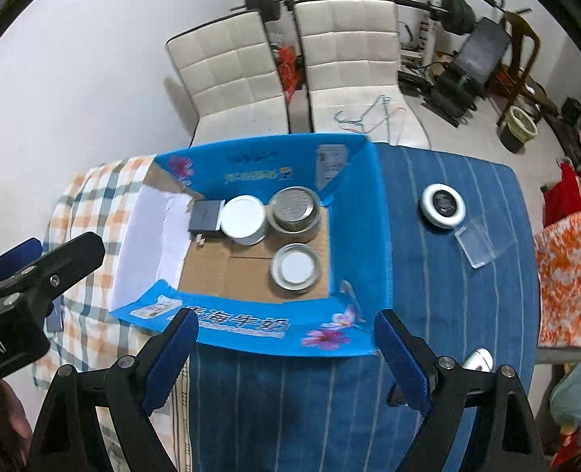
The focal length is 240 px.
### For this image, determine the depth of the surface at x=385, y=401. (Unit: cm)
25.6cm from the camera.

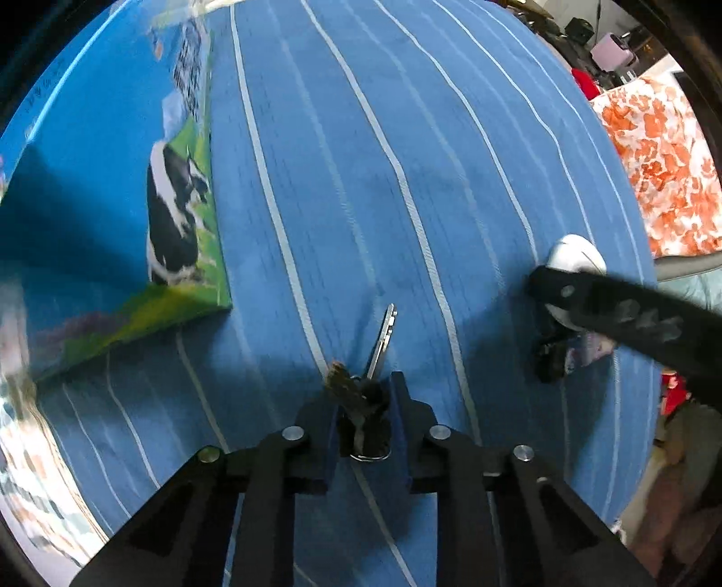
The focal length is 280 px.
### For this image, determine the depth of the surface at x=306, y=472. (Unit: cm)
6.3cm from the camera.

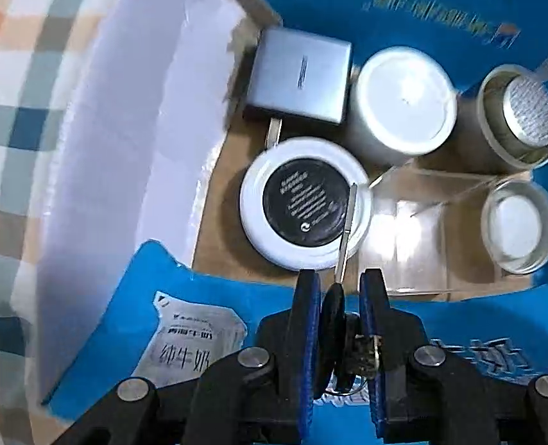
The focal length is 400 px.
### For this image, determine the depth of the surface at x=307, y=371. (Unit: cm)
7.4cm from the camera.

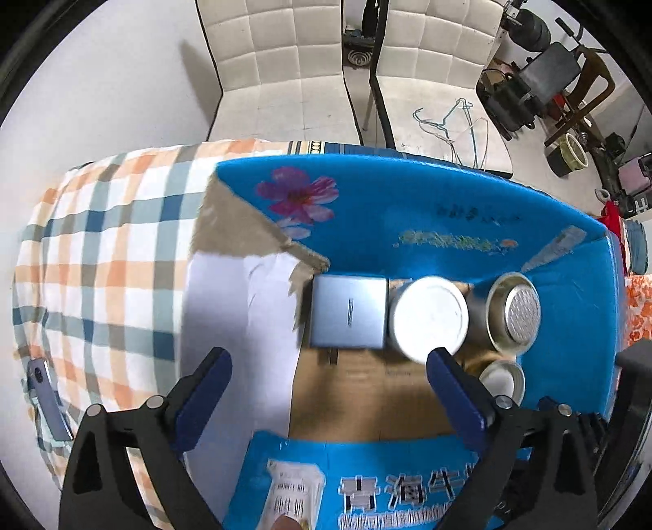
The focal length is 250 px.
### For this image, determine the depth of the surface at x=427, y=211. (Unit: cm)
14.1cm from the camera.

